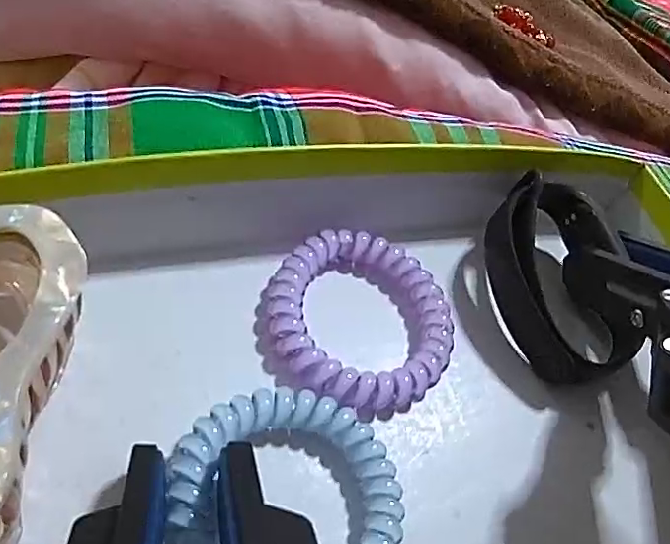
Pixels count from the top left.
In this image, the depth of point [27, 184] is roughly 12.6 cm.
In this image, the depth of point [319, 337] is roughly 15.7 cm.
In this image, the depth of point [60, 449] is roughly 12.0 cm.
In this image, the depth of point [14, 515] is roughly 10.4 cm.
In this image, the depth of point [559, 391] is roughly 17.2 cm.
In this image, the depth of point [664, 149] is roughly 38.5 cm.
